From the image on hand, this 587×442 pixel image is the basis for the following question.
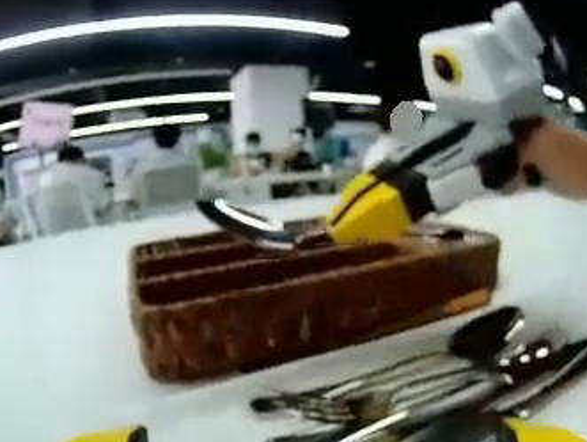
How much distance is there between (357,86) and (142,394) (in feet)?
14.887

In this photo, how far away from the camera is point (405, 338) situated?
261 mm

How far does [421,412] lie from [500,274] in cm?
27.9

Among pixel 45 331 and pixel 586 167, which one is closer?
pixel 586 167

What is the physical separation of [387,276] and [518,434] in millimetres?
199

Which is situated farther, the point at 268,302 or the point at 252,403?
the point at 268,302

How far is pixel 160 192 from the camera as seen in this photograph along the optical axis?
2411mm

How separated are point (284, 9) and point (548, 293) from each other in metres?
3.563

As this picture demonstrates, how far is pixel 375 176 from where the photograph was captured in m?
0.247

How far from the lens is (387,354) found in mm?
241

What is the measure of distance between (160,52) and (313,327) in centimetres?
428.0

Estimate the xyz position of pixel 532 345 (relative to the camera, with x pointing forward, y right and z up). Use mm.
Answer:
(221, 173, -84)

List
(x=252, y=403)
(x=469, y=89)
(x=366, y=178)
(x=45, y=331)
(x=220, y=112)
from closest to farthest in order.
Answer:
(x=252, y=403)
(x=469, y=89)
(x=366, y=178)
(x=45, y=331)
(x=220, y=112)

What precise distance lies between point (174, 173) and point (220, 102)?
237.1 cm

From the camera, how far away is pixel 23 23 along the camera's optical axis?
2.427 m

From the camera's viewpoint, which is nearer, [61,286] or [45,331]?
[45,331]

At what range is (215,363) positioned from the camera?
0.742ft

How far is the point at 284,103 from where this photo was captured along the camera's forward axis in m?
4.081

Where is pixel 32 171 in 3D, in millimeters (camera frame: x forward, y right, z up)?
(1909, -1595, 360)

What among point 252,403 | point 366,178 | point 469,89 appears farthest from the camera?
point 366,178

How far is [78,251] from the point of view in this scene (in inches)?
28.01

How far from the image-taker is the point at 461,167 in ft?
0.698

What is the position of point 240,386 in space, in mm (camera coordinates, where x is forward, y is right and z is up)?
(215, -33, -100)
